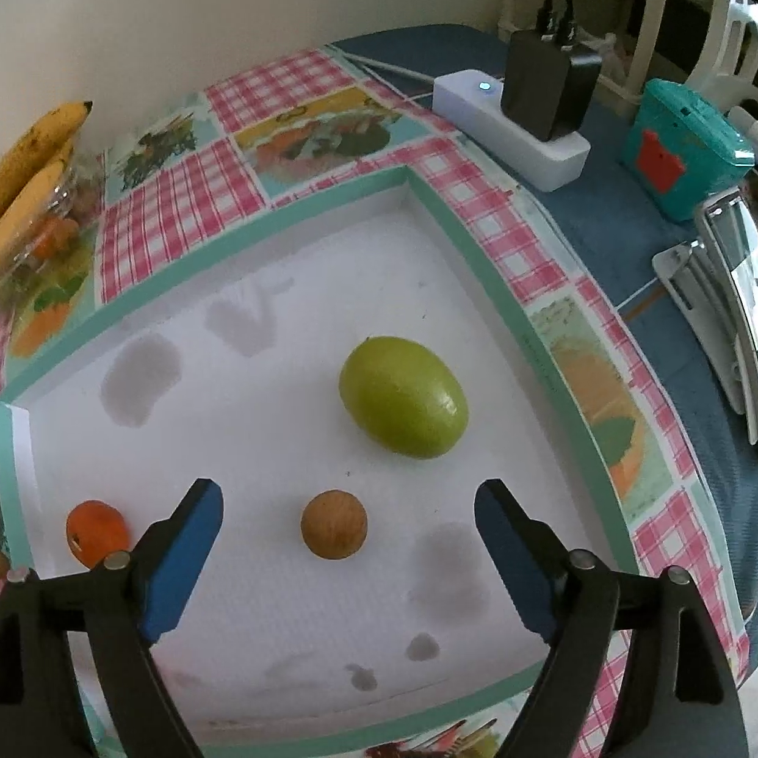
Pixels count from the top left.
Suppose you tipped the photo onto its side so its top edge faced right. Which of the green fruit @ (400, 392) or the brown fruit @ (332, 519) would sit nearer the left edge?
=> the brown fruit
Would the brown fruit @ (332, 519) have a smaller row number than the green fruit @ (400, 392) in an image array where row 0 is the top?
=> no
